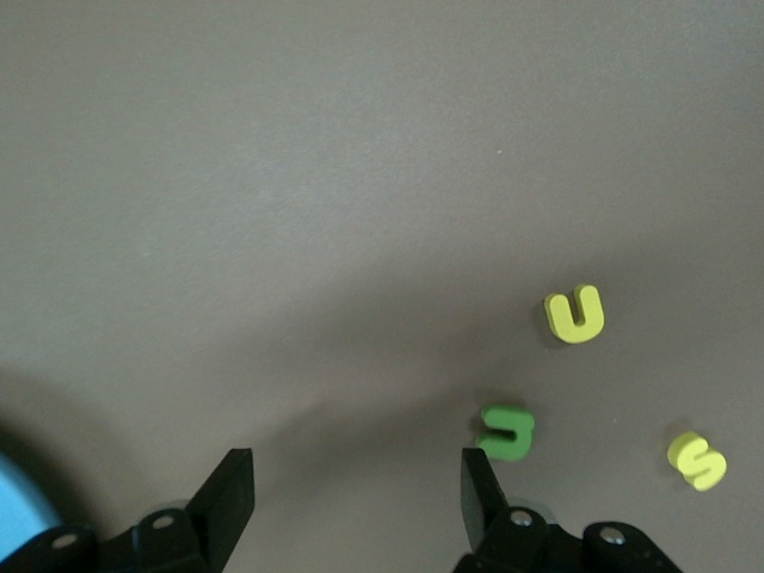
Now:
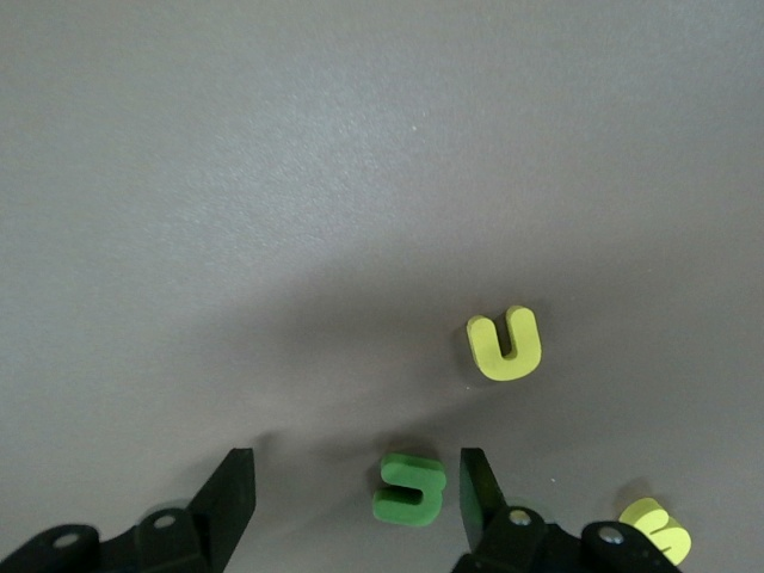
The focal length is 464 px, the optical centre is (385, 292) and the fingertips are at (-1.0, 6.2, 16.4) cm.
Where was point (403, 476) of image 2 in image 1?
[501, 420]
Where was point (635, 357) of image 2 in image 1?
[677, 321]
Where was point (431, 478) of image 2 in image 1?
[522, 421]
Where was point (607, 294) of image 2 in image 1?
[653, 272]
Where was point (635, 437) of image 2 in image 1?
[678, 384]
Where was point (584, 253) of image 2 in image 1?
[634, 241]
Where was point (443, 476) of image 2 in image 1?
[532, 419]
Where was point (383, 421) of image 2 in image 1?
[478, 381]
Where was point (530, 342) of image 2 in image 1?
[595, 311]
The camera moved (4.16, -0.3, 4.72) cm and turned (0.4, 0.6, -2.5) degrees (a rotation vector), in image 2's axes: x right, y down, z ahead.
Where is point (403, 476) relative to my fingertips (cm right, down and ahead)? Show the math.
Same point in image 1: (501, 420)
Lens distortion: small
Without the rotation = (501, 420) rotated by (-0.4, -0.6, 2.5) degrees = (490, 428)
Disparity in x = 490 − 403 = 87 px
Pixels from centre = 490 − 385 = 105 px
Depth = (focal length × move right − pixels from centre × move ahead) / disparity = (464 × 4.16 − 105 × 4.72) / 87 = (1930.24 − 495.6) / 87 = 1434.64 / 87 = 16.5 cm
Right of the camera = (x − centre x) × depth / focal length = (403 − 385) × 16.5 / 464 = 0.6 cm
Down from the camera = (y − centre y) × depth / focal length = (476 − 292) × 16.5 / 464 = 6.5 cm
From the fingertips = (right, down, depth) − fingertips = (0.6, 6.5, 16.5) − (-1.0, 6.2, 16.4) = (1.6, 0.3, 0.1) cm
Is that point where the fingertips would close? yes
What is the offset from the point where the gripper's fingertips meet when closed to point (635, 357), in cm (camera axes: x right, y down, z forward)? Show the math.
Same point in image 1: (677, 321)
Lens distortion: small
Without the rotation = (677, 321) rotated by (-0.4, -0.6, 2.5) degrees = (669, 337)
Disparity in x = 669 − 635 = 34 px
Pixels from centre = 669 − 385 = 284 px
Depth = (focal length × move right − pixels from centre × move ahead) / disparity = (464 × 4.16 − 284 × 4.72) / 34 = (1930.24 − 1340.48) / 34 = 589.76 / 34 = 17.3 cm
Right of the camera = (x − centre x) × depth / focal length = (635 − 385) × 17.3 / 464 = 9.3 cm
Down from the camera = (y − centre y) × depth / focal length = (357 − 292) × 17.3 / 464 = 2.4 cm
From the fingertips = (right, down, depth) − fingertips = (9.3, 2.4, 17.3) − (-1.0, 6.2, 16.4) = (10.3, -3.8, 0.9) cm
Is that point where the fingertips would close? no
